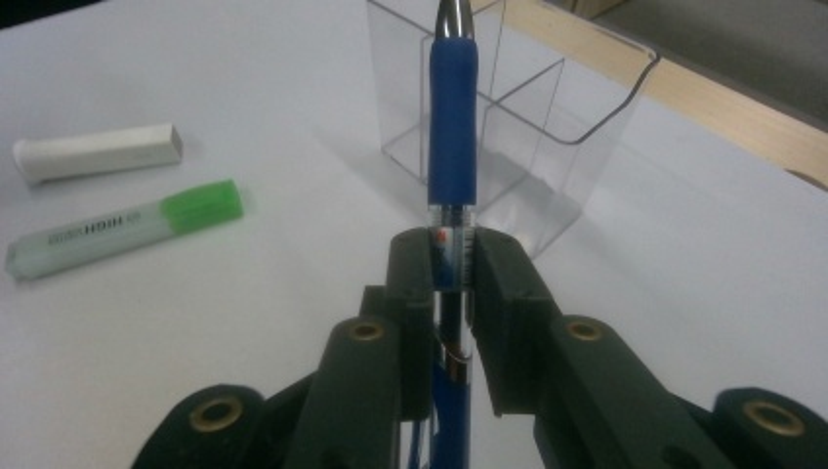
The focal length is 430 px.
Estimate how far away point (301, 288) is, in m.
0.226
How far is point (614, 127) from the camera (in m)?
0.186
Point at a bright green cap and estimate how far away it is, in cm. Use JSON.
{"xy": [206, 206], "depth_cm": 24.3}
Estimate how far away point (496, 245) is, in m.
0.086
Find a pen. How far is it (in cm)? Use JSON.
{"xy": [53, 249], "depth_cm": 22.4}
